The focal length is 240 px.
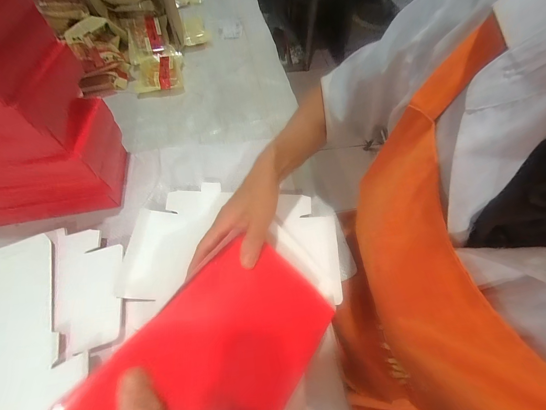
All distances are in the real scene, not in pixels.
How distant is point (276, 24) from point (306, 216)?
244.9 centimetres

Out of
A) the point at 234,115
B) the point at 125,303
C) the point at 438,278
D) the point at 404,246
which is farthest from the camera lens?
the point at 234,115

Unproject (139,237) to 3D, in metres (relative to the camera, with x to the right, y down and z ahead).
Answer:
(-0.195, 0.048, 0.350)

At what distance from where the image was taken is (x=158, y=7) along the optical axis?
64.9 cm

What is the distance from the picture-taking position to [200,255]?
239 mm

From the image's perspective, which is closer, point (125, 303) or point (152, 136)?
point (125, 303)

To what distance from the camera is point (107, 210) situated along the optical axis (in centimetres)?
40.4

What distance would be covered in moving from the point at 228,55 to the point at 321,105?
501 mm

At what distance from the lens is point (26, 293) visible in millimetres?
320

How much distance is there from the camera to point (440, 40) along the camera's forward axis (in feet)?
0.558

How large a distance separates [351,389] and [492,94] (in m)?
0.393

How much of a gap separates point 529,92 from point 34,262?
52.4cm

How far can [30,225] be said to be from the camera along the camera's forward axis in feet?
1.278

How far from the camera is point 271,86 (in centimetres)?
60.4

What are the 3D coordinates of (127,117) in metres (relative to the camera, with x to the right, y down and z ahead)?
(-0.327, -0.197, 0.537)

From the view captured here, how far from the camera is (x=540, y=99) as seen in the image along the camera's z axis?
0.369ft

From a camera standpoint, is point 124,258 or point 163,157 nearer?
point 124,258

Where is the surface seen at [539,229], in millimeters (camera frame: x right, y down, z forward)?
(131, 12, 117)

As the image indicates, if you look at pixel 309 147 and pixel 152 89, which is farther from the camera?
pixel 152 89

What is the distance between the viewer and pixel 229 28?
775 millimetres

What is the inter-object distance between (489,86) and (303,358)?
0.782 ft

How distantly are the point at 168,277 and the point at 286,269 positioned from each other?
182 mm

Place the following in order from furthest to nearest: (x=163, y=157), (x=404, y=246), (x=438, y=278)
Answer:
(x=163, y=157) → (x=404, y=246) → (x=438, y=278)
